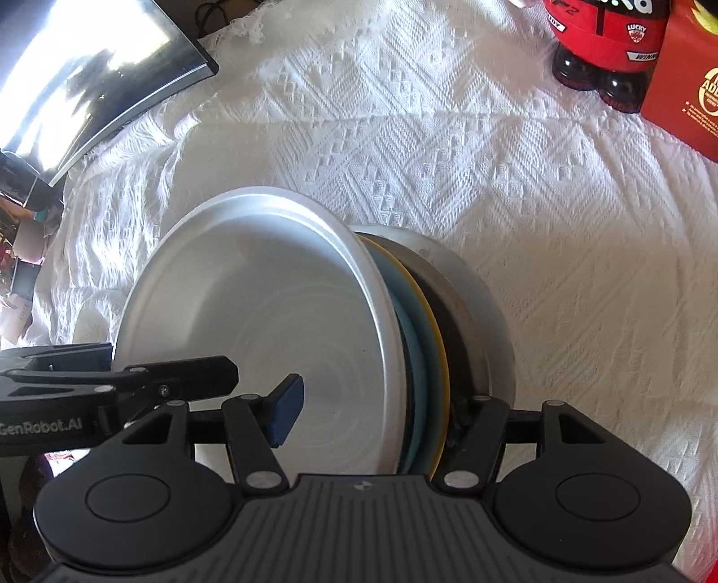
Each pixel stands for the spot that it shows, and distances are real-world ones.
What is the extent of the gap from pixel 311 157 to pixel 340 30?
5.49 inches

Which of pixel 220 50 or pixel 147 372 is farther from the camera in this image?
pixel 220 50

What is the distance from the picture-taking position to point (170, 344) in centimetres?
13.9

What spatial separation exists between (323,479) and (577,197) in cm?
22.9

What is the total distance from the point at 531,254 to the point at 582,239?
1.53 inches

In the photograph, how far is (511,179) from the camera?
0.683 feet

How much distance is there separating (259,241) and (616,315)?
0.206 meters

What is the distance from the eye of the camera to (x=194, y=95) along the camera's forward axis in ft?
0.921

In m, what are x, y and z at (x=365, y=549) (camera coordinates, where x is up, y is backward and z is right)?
(-0.036, -0.039, 0.000)

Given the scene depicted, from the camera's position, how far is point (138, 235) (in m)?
0.311

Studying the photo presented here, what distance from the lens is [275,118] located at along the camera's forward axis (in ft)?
0.919

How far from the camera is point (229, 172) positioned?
29.5 cm

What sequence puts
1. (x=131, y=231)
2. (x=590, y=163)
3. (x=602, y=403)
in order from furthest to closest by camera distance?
1. (x=131, y=231)
2. (x=590, y=163)
3. (x=602, y=403)

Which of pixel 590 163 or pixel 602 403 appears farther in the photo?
pixel 590 163

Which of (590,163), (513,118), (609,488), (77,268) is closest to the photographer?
(609,488)

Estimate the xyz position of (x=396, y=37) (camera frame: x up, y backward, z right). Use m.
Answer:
(0.235, -0.226, 0.030)

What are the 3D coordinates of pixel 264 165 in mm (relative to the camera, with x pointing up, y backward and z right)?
(131, -292, -95)

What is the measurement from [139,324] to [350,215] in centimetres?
17.4

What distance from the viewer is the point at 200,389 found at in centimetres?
11.4

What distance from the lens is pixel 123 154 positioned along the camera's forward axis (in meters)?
0.344

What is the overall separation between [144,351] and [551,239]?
0.242 m

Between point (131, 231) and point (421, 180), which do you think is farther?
point (131, 231)

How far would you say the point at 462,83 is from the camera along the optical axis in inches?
8.59
